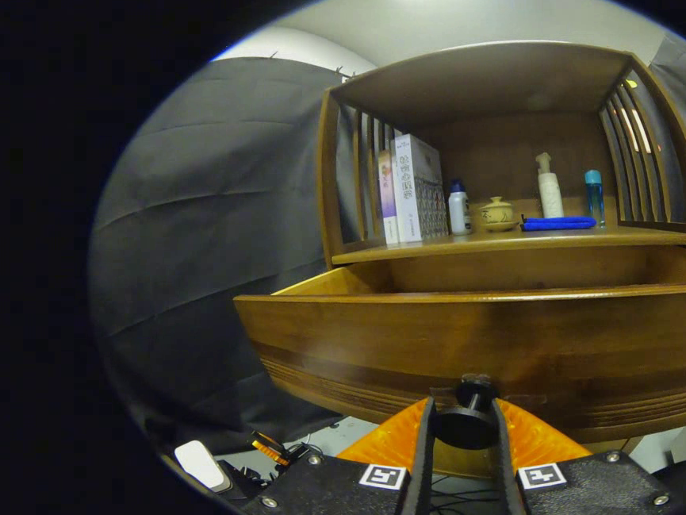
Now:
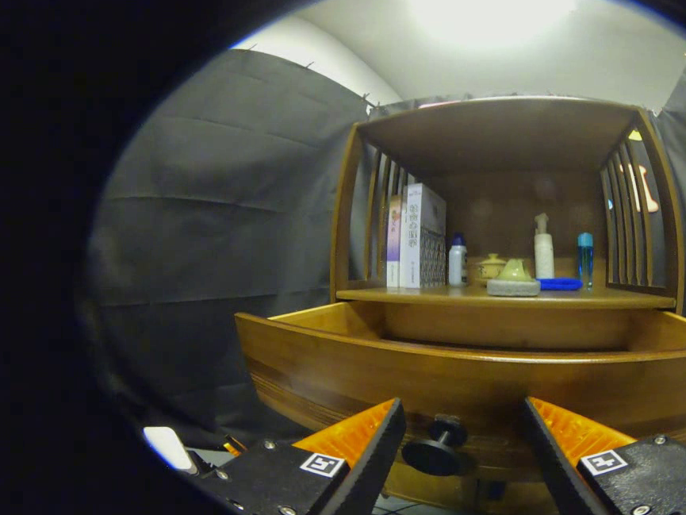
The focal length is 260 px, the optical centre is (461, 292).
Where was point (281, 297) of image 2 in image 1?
[281, 276]
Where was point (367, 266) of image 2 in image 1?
[363, 226]
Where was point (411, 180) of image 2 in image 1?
[398, 134]
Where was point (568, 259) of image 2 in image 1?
[576, 198]
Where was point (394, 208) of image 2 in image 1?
[383, 163]
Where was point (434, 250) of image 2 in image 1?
[432, 200]
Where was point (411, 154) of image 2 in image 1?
[394, 108]
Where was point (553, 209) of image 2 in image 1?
[555, 149]
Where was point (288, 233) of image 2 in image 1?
[279, 211]
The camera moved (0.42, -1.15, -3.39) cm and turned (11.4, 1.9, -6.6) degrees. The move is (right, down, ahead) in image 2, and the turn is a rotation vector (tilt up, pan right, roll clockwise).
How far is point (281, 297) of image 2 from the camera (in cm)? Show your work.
In image 1: (281, 276)
Lens distortion: too large to triangulate
Depth ≈ 82.8 cm
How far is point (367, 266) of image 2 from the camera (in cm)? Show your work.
In image 1: (363, 226)
Lens distortion: too large to triangulate
Depth ≈ 50.9 cm
